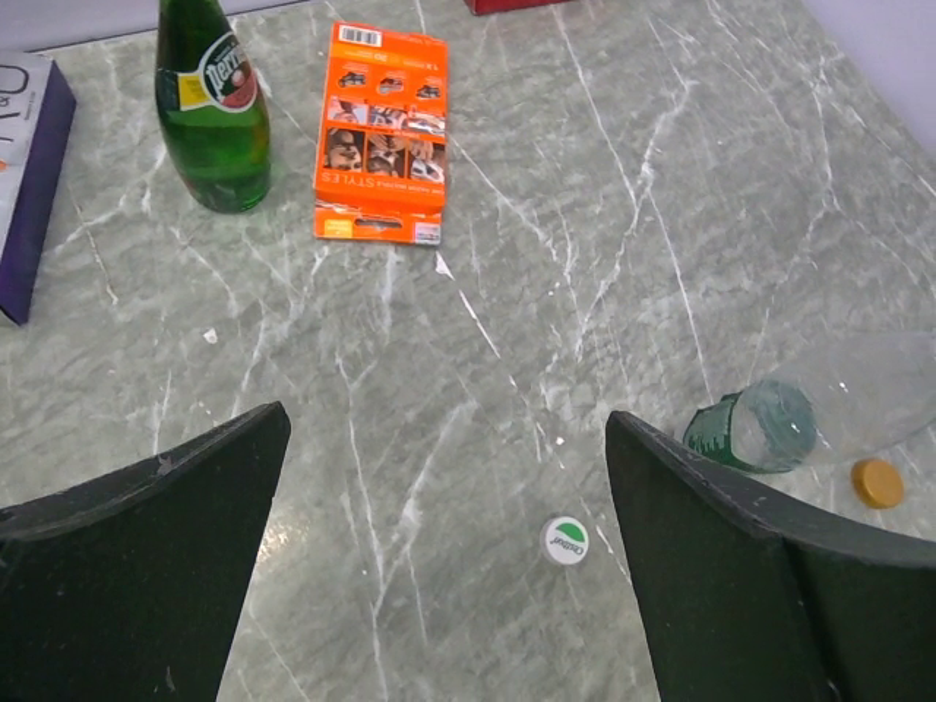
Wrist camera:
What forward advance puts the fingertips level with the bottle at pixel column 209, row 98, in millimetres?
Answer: 239 millimetres more.
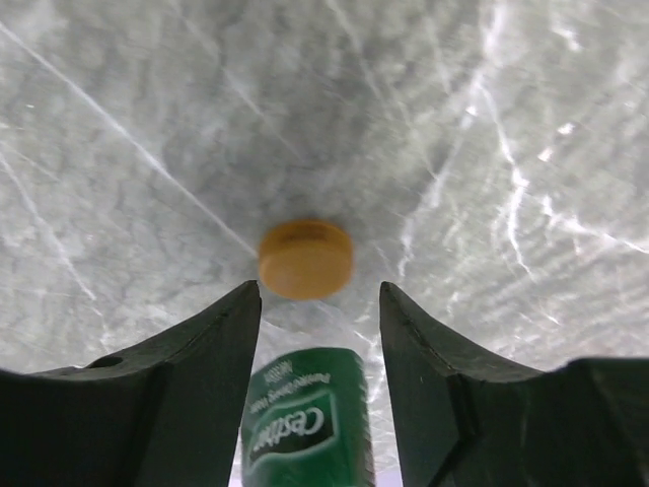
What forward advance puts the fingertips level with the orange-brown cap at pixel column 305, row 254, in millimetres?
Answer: 15 millimetres more.
